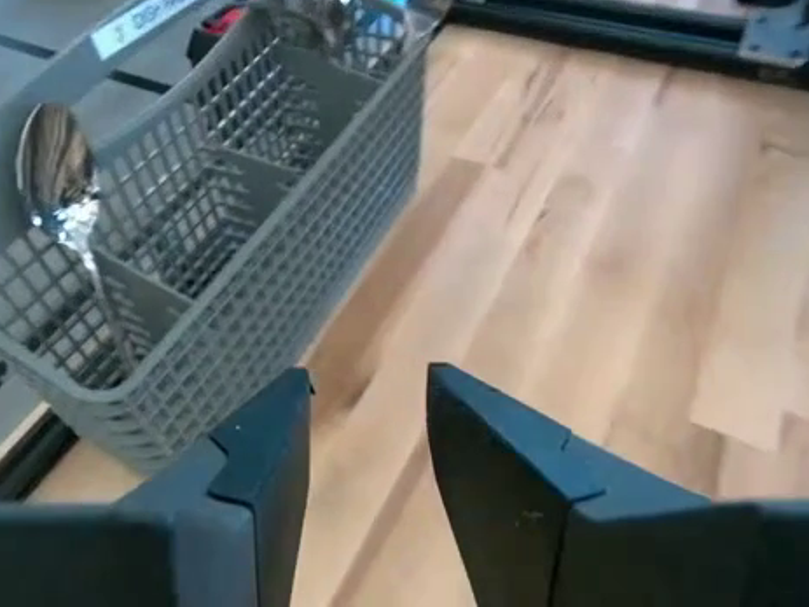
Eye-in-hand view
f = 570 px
### Shift needed to aim at the spoon at (60,175), excluding any forward motion, in meters? Roughly is fine.
left 0.13, then up 0.02

### Would a 0.1 m advance of the TCP along its approach vector fall short of the spoon at (60,175)?
yep

